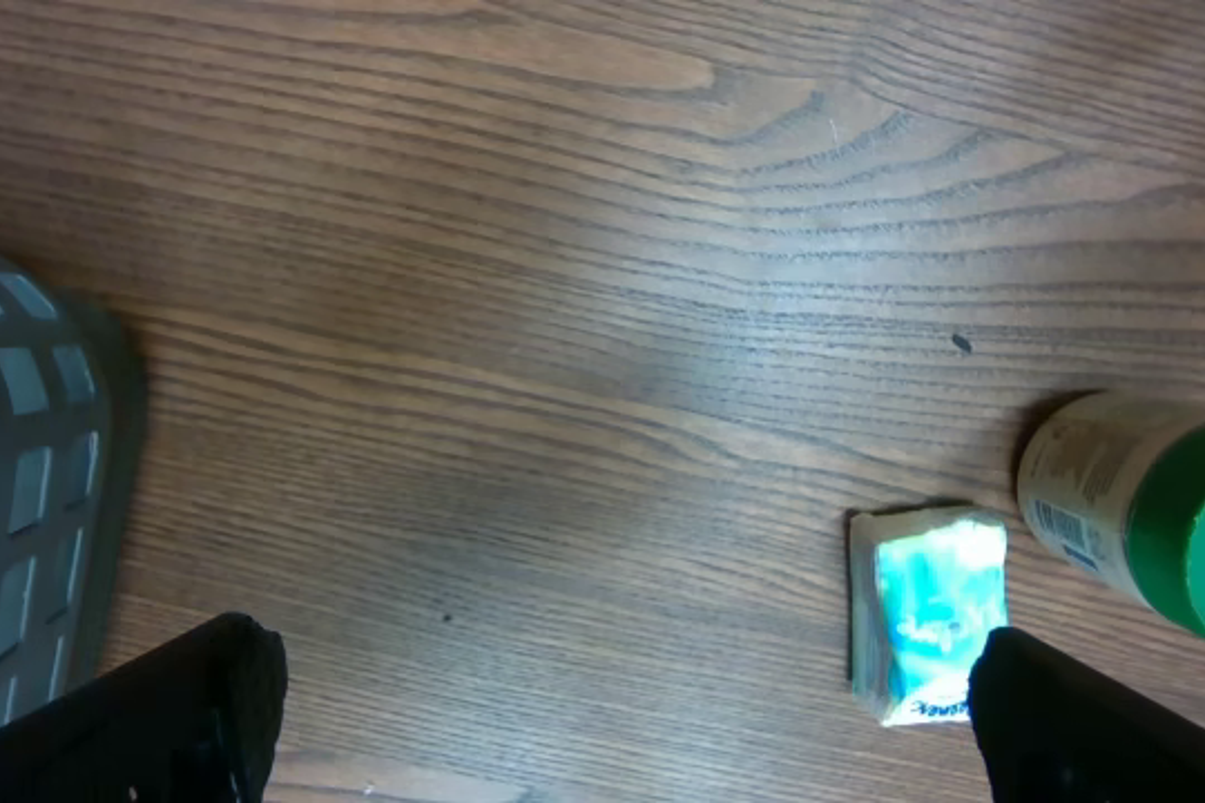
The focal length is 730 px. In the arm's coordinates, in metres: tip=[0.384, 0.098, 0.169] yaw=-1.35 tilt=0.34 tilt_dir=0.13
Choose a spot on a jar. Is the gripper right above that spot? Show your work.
Jar: at (1172, 491)
Where the gripper would land: (604, 437)
Gap right in the picture ≈ 0.158 m
Gap up in the picture ≈ -0.001 m
Picture right, in the arm's axes = (cos(yaw), sin(yaw)) = (cos(-1.35), sin(-1.35)) = (0.219, -0.976)
Picture up, in the arm's axes = (-sin(yaw), cos(yaw)) = (0.976, 0.219)
Move = gap right × picture right + gap up × picture up = 0.158 × (0.219, -0.976) + (-0.001) × (0.976, 0.219) = (0.034, -0.154) m
Goal = tip + move = (0.384, 0.098) + (0.034, -0.154) = (0.418, -0.056) m
Distance to move = √(0.034² + (-0.154)²) = 0.158 m
Lined up (within 0.02 m)? 0.158 ≥ 0.02, so no
